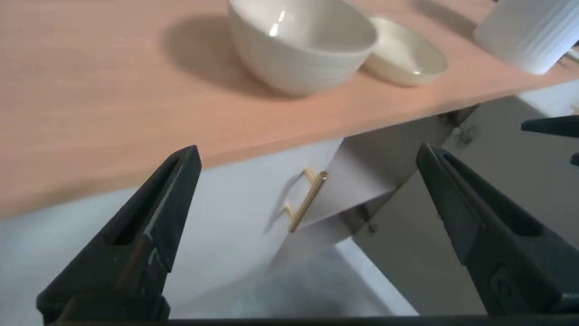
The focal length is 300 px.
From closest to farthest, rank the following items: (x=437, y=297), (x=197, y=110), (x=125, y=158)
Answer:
1. (x=125, y=158)
2. (x=197, y=110)
3. (x=437, y=297)

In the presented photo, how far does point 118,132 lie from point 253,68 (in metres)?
0.129

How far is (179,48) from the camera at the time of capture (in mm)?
275

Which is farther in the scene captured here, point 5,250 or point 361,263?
point 361,263

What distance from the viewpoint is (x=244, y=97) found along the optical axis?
9.99 inches

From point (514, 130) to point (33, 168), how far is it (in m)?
0.679

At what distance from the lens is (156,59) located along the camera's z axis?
253mm

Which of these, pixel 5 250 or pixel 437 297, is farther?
pixel 437 297

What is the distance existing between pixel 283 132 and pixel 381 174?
0.628m

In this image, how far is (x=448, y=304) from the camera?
0.781 metres

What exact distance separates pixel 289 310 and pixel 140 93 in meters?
0.840

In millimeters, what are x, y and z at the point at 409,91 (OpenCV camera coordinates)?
(148, -92, 360)

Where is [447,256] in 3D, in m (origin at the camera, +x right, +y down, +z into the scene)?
(0.396, 0.227, 0.730)

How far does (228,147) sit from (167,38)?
0.490 feet

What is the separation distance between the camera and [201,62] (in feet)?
0.890

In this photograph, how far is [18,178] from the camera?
0.494 feet

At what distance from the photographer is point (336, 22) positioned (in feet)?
1.062

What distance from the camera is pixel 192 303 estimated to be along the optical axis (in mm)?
589

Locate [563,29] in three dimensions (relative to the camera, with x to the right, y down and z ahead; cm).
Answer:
(46.0, -22.9, 49.0)

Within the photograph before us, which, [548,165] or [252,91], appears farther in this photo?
[548,165]

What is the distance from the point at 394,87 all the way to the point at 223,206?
0.246 metres

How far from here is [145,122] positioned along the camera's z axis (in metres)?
0.201

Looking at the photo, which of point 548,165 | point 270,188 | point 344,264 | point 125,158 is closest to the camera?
point 125,158
